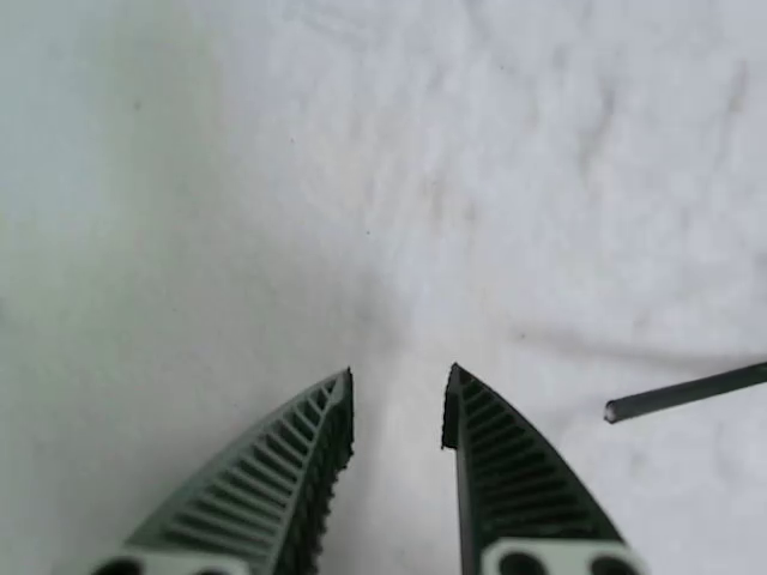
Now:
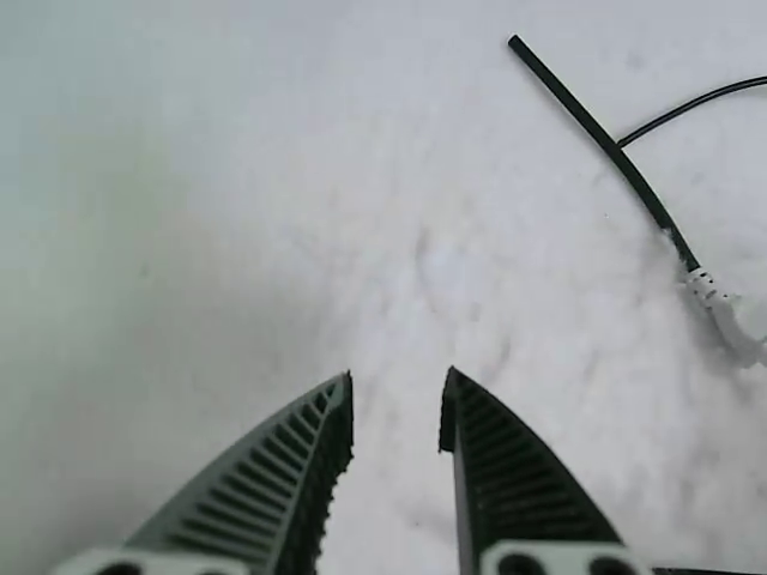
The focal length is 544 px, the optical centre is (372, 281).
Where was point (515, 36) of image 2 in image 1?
out of view
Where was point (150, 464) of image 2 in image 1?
[200, 320]
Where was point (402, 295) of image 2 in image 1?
[458, 59]
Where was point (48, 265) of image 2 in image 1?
[25, 117]
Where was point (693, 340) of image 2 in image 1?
out of view
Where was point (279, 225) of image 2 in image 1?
[280, 0]
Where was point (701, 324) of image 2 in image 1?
out of view
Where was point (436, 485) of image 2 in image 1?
[537, 291]
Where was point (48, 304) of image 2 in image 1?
[39, 163]
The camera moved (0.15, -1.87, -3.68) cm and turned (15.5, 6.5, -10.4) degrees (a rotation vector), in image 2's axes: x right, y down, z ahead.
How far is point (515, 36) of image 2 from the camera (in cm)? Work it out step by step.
Match in image 1: out of view, so can't triangulate
Depth ~ 20.8 cm
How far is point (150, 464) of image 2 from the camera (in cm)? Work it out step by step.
Match in image 1: (200, 320)
Lens distortion: small
With the camera's turn undone = (200, 320) rotated by (-15.5, -6.5, 10.4) degrees = (99, 438)
Disparity in x = 99 - 150 = -51 px
Pixels from centre = 99 - 372 = -273 px
Depth = (focal length * move right - pixels from centre * move ahead) / disparity = (544 * 0.15 - (-273) * (-3.68)) / (-51) = (81.6 - 1004.64) / (-51) = -923.04 / (-51) = 18.1 cm
